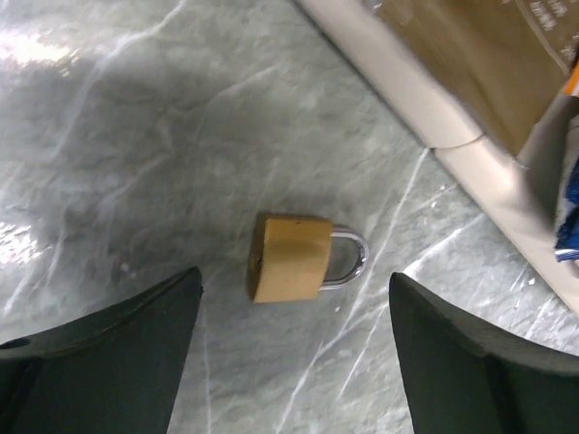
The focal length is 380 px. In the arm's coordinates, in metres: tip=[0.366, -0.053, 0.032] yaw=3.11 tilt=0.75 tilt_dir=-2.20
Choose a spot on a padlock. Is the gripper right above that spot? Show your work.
Padlock: pixel (291, 258)
Going straight down, the gripper lands at: (286, 273)
Offset right in the picture ≈ 0.002 m
Offset up in the picture ≈ 0.006 m
Picture right, in the arm's axes = (cos(yaw), sin(yaw)) = (cos(3.11), sin(3.11)) = (-1.000, 0.032)
Picture up, in the arm's axes = (-sin(yaw), cos(yaw)) = (-0.032, -1.000)
Move = offset right * picture right + offset up * picture up = 0.002 * (-1.000, 0.032) + 0.006 * (-0.032, -1.000) = (-0.002, -0.006) m
Goal = tip + move = (0.366, -0.053) + (-0.002, -0.006) = (0.364, -0.059) m
Distance to move = sqrt((-0.002)^2 + (-0.006)^2) = 0.006 m
Lined up (within 0.02 m)? 0.006 < 0.02, so yes
